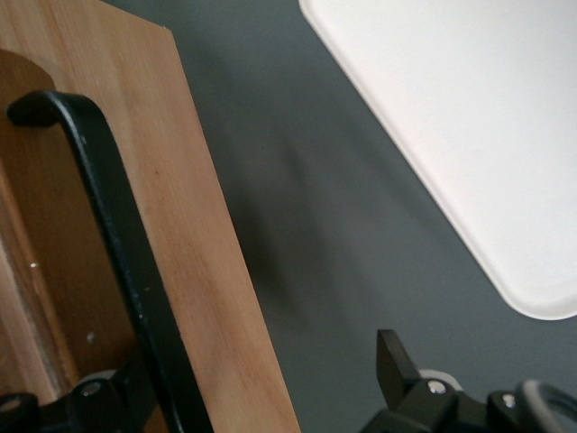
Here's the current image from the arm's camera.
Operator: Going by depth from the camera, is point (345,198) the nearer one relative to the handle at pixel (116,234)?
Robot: nope
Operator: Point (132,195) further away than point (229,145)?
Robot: nope
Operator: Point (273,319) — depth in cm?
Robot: 43.4 cm
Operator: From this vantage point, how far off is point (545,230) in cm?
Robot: 29.2 cm
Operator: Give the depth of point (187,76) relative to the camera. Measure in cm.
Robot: 41.3 cm
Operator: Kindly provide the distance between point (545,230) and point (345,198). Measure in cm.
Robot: 17.7 cm
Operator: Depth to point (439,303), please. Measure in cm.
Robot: 34.3 cm
